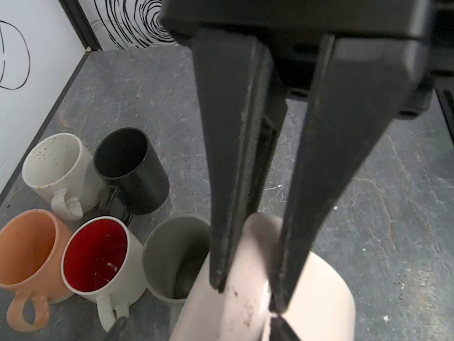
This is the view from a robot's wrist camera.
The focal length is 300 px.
If the left side of the image is trimmed away right up to the gripper, is the orange mug located at (25, 251) removed? Return JSON. Answer: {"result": "yes"}
Is the orange mug located at (25, 251) more or less of a hazard to an arm working on the left side of the view than to one on the right? Return JSON. Answer: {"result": "more"}
If y grows downward from the top of the photo, does the black mug located at (126, 160) have a bigger y than the orange mug located at (25, 251)? Return JSON. Answer: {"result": "no"}
Suppose the image is rotated 180 degrees. Which of the orange mug located at (25, 251) or the black mug located at (126, 160) would end up nearer the top edge? Return JSON. Answer: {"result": "the orange mug"}
With col = 1 - int(2 * x / width), which index would the black mug located at (126, 160) get, column 1 or column 0? Return JSON. Answer: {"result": "column 1"}
